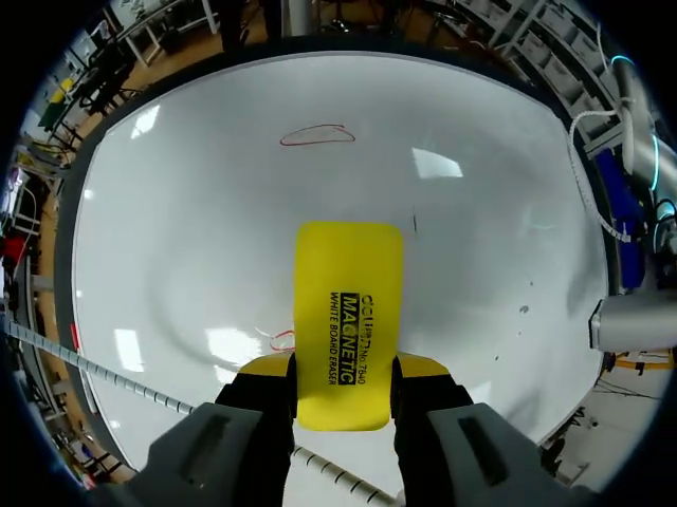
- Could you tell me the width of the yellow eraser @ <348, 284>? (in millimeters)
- 45 mm
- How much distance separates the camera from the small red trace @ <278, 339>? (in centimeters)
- 14.7 cm
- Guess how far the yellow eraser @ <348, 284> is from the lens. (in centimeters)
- 9.1 cm
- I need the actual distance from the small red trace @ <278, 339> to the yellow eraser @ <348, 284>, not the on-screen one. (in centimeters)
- 8.8 cm
